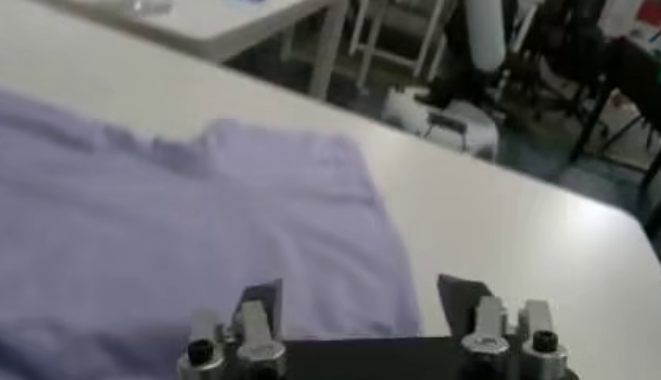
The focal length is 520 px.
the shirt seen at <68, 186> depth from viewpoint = 40.9 cm
